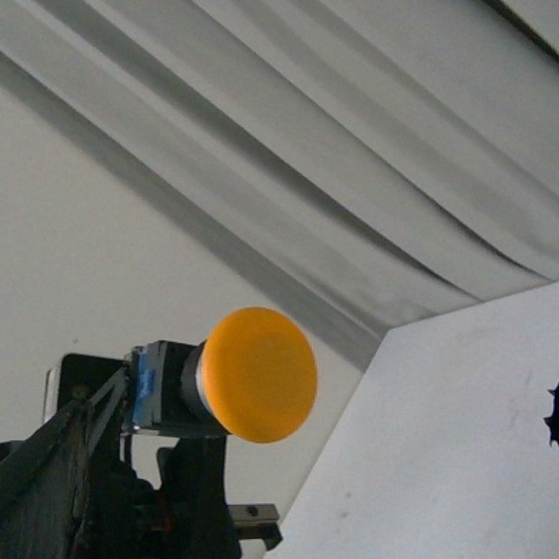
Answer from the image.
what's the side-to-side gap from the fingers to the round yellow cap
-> 0.6 cm left.
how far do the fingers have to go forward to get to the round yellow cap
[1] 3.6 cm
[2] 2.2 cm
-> [1] 3.6 cm
